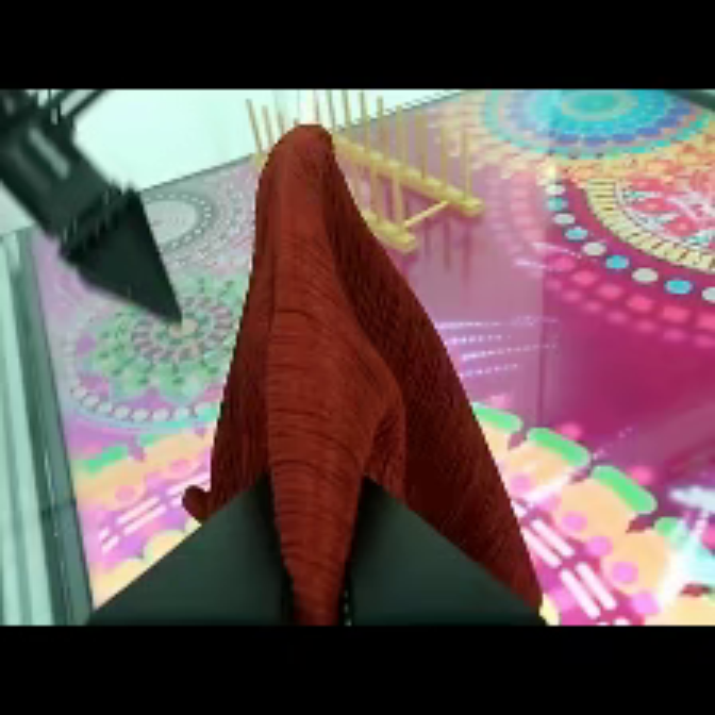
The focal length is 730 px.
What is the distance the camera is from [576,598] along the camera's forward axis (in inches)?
19.73

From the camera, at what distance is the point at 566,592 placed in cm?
50.5

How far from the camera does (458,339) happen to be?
72.8 centimetres
